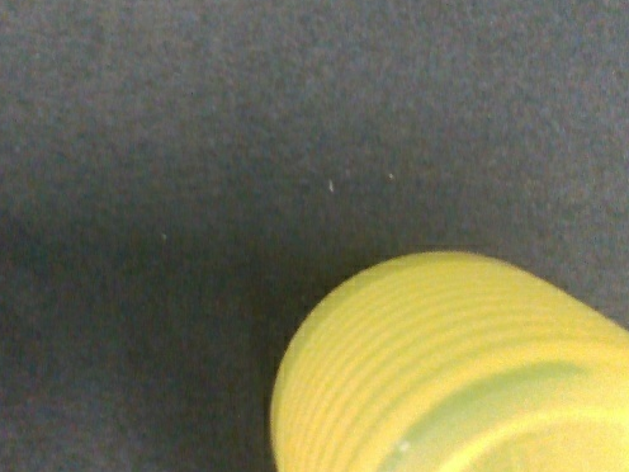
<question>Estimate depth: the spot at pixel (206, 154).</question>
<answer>around 17.2 cm</answer>
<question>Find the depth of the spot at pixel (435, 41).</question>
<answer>around 17.3 cm</answer>
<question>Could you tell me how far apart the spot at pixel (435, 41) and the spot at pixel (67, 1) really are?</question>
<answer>around 8.2 cm</answer>
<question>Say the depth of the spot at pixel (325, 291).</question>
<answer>around 17.3 cm</answer>
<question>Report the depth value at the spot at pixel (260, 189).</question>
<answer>around 17.2 cm</answer>
